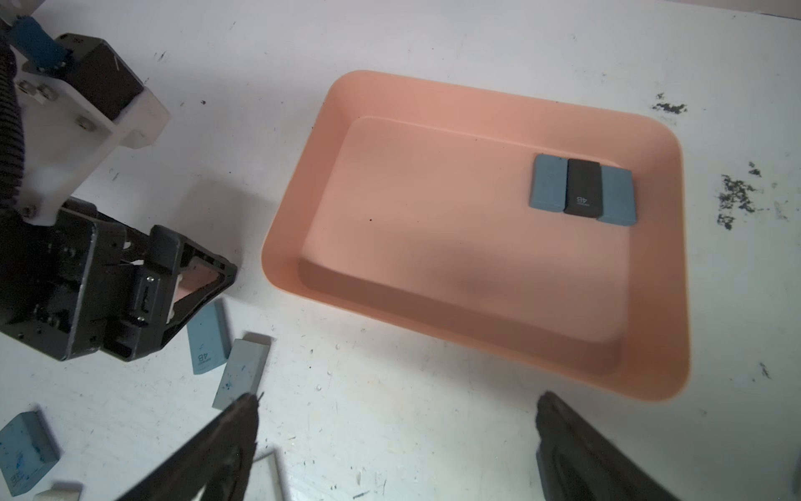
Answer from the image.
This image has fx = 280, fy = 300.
(1) After rotating the image 180 degrees, does the dark eraser located at x=585, y=195 appear to the left of the blue-grey block located at x=210, y=341?
Solution: Yes
(2) To push the blue-grey block located at x=210, y=341 off the nearer of the photo's left and right edges, which side of it do I poke, right or left?
Solution: Right
